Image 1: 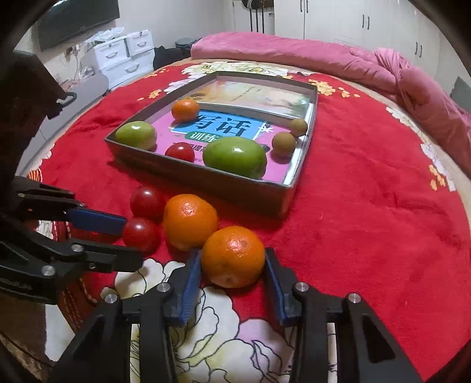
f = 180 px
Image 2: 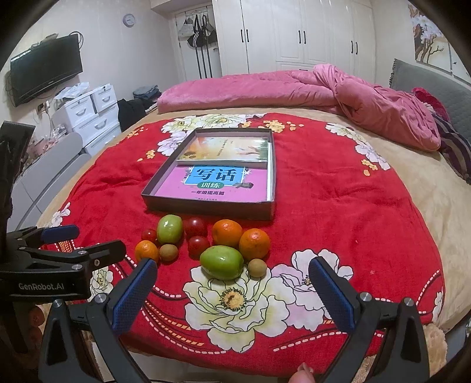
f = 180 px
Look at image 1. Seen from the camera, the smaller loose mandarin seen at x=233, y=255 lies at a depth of 98 millimeters.
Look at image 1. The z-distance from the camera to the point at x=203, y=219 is 118 millimeters.
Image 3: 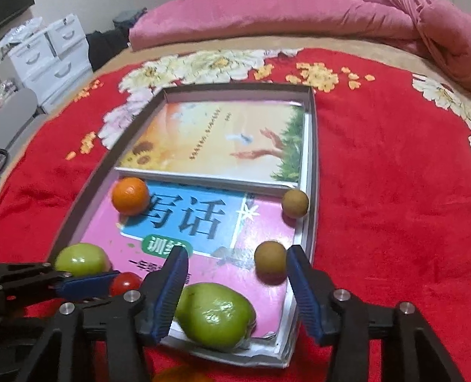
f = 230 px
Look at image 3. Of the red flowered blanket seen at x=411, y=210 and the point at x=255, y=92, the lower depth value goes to the red flowered blanket seen at x=411, y=210.
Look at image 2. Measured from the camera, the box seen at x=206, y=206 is 274 millimeters away.
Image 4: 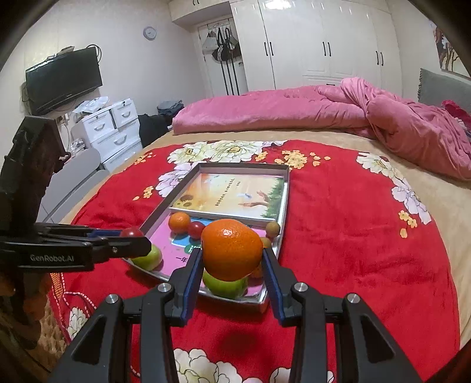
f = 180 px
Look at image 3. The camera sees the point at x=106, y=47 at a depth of 1186 millimeters.
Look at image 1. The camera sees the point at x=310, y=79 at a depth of 341 millimeters.
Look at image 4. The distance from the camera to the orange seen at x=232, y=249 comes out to 98 millimeters.
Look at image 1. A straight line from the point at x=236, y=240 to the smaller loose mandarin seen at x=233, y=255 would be 9 millimeters long.
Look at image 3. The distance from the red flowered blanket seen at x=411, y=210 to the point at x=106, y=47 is 1776 millimeters.
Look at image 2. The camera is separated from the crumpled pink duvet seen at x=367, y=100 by 443 millimeters.
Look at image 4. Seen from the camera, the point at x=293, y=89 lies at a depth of 966 millimeters.
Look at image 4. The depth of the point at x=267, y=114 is 663 millimeters.
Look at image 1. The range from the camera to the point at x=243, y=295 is 107 millimeters.
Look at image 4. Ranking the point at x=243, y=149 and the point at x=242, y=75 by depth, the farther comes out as the point at x=242, y=75.
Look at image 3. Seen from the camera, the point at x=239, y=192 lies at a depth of 215 millimeters.
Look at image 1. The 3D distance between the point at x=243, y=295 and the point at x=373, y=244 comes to 110 millimeters.
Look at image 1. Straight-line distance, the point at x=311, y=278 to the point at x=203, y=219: 82 millimeters.
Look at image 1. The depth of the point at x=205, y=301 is 106 millimeters.
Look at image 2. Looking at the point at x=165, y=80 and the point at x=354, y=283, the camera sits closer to the point at x=354, y=283.
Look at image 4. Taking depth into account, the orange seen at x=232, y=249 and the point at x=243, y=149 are 462 millimeters apart.
